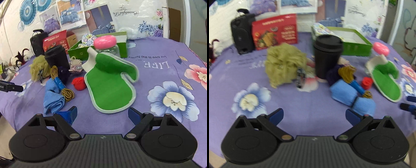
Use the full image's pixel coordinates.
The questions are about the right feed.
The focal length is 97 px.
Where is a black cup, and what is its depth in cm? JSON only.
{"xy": [327, 55], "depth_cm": 22.6}
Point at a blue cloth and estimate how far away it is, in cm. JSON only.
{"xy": [350, 95], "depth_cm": 21.2}
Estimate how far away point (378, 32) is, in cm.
53.5
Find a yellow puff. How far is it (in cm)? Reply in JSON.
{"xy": [285, 64], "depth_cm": 23.3}
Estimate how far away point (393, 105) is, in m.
0.234
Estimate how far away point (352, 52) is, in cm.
39.0
